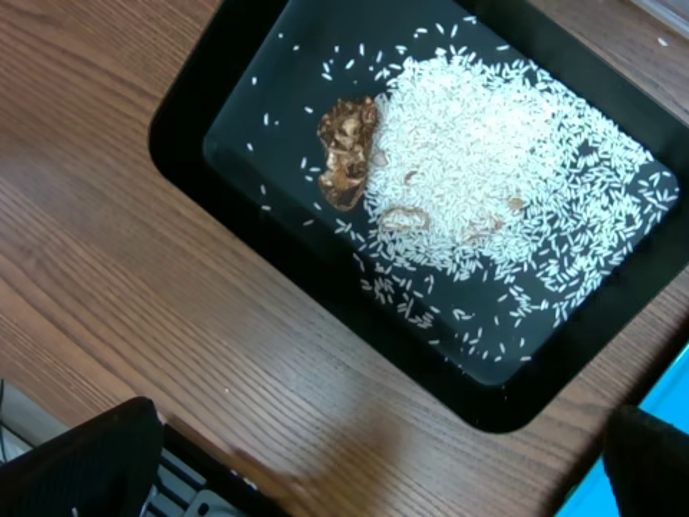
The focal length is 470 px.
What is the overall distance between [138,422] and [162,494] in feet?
1.018

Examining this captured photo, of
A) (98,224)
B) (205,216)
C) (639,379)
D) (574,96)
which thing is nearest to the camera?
(574,96)

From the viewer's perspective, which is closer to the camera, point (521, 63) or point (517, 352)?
point (521, 63)

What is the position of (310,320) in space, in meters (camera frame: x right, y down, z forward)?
(-0.022, 0.042, 0.313)

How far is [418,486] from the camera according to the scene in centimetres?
31.5

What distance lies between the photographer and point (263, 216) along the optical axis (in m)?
0.302

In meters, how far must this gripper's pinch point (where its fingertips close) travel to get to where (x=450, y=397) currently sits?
0.184

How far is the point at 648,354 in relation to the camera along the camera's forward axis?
10.23 inches

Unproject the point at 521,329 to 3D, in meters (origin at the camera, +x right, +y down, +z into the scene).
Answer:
(0.108, 0.043, 0.274)

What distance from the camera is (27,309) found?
0.373 metres

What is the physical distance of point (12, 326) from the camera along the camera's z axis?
0.381 meters

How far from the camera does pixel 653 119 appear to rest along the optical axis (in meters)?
0.214

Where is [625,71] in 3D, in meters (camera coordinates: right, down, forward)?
(0.151, -0.101, 0.238)

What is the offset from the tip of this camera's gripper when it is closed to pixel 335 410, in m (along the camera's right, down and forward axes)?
(-0.013, 0.070, 0.226)

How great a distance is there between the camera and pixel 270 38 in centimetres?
28.4

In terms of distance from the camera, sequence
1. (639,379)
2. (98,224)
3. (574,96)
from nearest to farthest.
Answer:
(574,96)
(639,379)
(98,224)

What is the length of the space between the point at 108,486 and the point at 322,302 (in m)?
0.189

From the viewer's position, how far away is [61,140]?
1.110 ft

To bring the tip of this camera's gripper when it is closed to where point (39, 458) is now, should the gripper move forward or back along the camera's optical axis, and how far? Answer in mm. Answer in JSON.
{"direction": "back", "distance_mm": 25}

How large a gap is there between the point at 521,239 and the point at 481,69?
0.098m

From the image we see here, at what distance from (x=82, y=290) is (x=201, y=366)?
10.5 centimetres

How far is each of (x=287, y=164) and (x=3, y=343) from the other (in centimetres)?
27.8

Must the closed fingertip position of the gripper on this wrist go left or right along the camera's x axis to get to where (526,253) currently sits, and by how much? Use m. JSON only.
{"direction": "right", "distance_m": 0.099}

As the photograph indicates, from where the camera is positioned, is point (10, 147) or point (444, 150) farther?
point (10, 147)

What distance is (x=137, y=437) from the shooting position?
9.0 centimetres

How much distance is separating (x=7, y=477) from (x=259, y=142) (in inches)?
9.96

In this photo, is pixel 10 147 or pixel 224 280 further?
pixel 10 147
